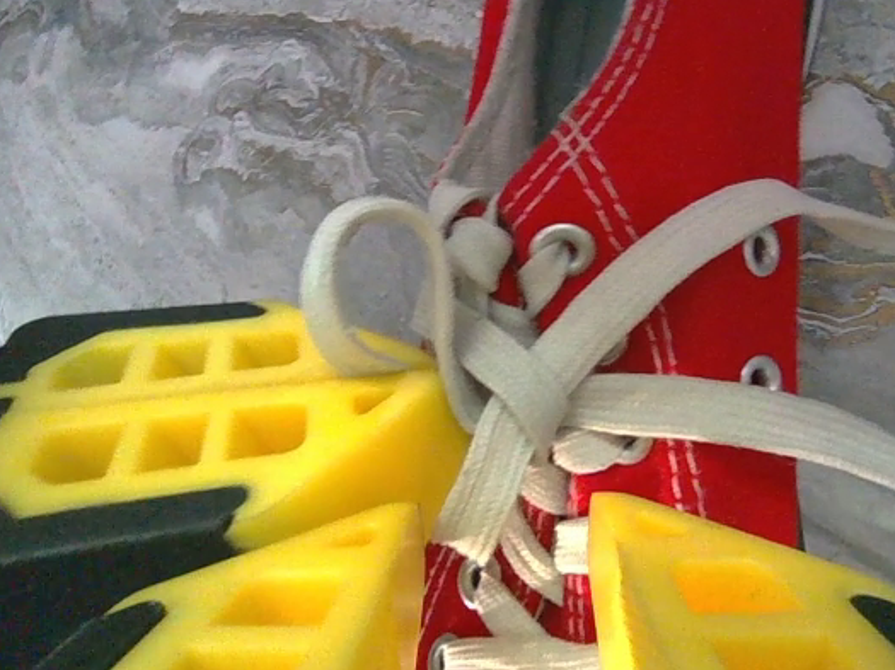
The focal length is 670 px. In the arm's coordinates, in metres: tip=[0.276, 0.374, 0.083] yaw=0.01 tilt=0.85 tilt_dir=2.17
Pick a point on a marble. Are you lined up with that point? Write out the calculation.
Marble: pixel (207, 57)
Going straight down, the gripper lands at: (557, 518)
Offset right in the picture ≈ -0.160 m
Offset up in the picture ≈ 0.155 m
Picture right, in the arm's axes = (cos(yaw), sin(yaw)) = (cos(0.01), sin(0.01)) = (1.000, 0.010)
Picture up, in the arm's axes = (-sin(yaw), cos(yaw)) = (-0.010, 1.000)
Move = offset right · picture right + offset up · picture up = -0.160 · (1.000, 0.010) + 0.155 · (-0.010, 1.000) = (-0.162, 0.153) m
Target = tip + move = (0.276, 0.374) + (-0.162, 0.153) = (0.114, 0.527) m
Distance to move = √((-0.162)² + 0.153²) = 0.223 m
Lined up (within 0.02 m)? 0.223 ≥ 0.02, so no
